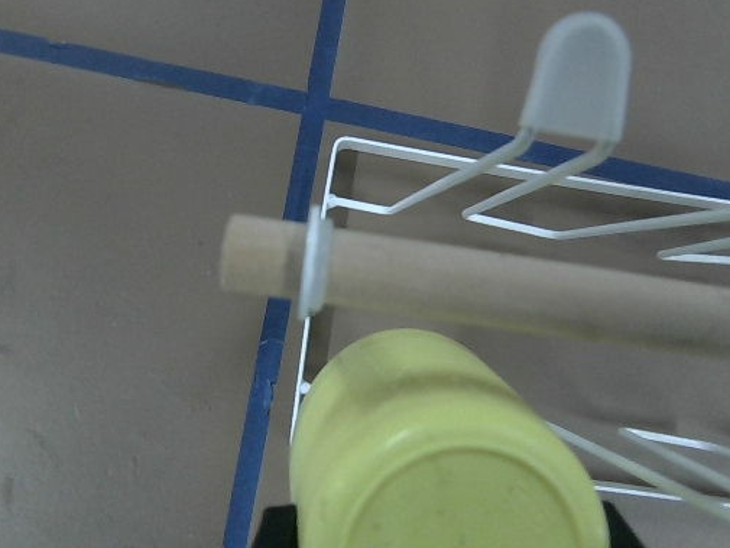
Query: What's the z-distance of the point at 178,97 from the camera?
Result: Approximately 28.9 cm.
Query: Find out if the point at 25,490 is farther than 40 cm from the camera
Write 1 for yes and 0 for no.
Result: 0
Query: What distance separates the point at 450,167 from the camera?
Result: It's about 29.1 cm away.
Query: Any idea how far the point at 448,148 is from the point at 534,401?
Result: That's roughly 11.5 cm.
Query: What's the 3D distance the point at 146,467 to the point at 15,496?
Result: approx 5.3 cm
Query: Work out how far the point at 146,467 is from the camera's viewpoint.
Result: It's 27.7 cm away.
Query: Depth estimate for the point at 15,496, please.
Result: The point at 15,496 sits about 27.3 cm away.
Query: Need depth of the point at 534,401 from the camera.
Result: Estimated at 28.6 cm.
